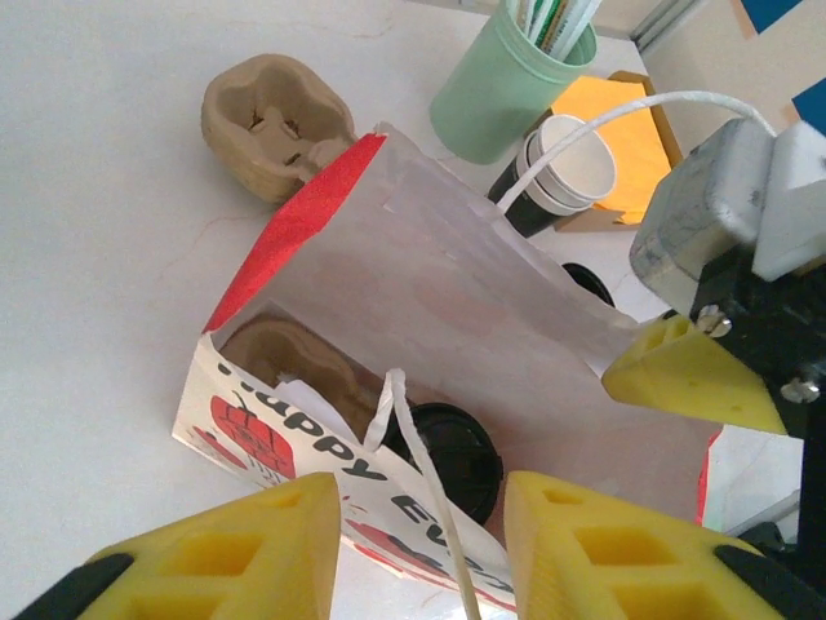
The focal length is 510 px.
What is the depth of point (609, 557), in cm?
7.1
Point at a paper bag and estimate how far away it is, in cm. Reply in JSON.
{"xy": [389, 258], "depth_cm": 27.8}
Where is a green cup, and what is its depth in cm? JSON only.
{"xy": [506, 80], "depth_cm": 48.0}
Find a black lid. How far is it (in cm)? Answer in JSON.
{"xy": [457, 442], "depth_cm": 32.8}
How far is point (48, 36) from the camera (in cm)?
42.5
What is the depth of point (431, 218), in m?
0.236
